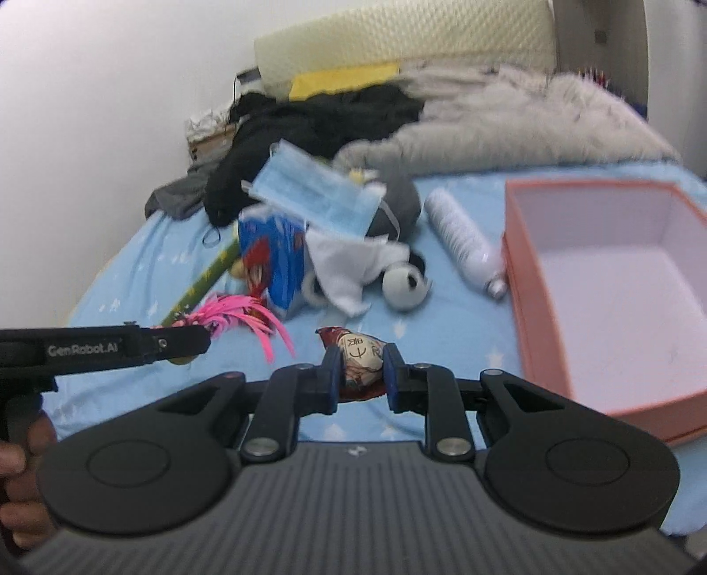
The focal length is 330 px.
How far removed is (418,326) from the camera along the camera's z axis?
39.4 centimetres

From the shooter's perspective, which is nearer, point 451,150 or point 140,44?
point 451,150

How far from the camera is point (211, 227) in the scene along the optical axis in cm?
73.4

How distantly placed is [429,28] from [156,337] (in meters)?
1.93

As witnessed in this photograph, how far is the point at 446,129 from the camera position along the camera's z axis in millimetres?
643

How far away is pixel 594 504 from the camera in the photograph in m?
0.03

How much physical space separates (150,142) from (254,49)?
0.87 meters

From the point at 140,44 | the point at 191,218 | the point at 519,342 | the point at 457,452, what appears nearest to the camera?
the point at 457,452

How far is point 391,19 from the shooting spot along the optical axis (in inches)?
55.97

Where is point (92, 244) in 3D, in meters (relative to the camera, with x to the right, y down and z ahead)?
(-1.240, -0.139, 1.146)

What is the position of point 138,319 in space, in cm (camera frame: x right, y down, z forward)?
(-42.6, 8.6, 52.5)

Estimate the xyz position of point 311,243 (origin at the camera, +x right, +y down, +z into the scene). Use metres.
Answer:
(-0.060, -0.039, 0.407)

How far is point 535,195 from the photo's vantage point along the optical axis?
391 millimetres

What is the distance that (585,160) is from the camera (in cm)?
57.3

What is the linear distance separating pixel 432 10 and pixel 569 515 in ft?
6.62

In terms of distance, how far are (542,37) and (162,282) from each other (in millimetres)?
2106

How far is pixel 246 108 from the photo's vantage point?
1689mm

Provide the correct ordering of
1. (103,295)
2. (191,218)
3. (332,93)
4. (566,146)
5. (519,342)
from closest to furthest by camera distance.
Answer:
(519,342)
(566,146)
(103,295)
(191,218)
(332,93)

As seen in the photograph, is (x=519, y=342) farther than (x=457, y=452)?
Yes

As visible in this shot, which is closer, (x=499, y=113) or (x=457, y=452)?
(x=457, y=452)

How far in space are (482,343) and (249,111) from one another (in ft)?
6.12

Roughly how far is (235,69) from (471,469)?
2361mm

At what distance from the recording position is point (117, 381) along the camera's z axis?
40.5 centimetres
